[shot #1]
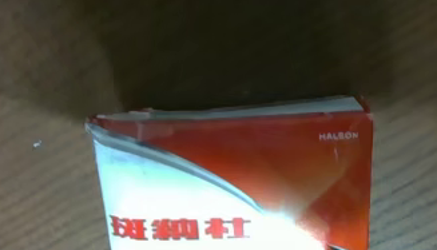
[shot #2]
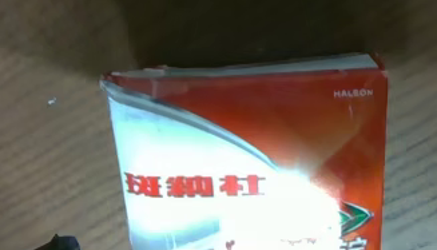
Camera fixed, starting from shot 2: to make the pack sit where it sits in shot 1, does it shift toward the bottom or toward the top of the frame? toward the bottom
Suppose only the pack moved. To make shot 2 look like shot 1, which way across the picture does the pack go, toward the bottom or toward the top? toward the bottom
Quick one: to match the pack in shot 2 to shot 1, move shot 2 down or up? down
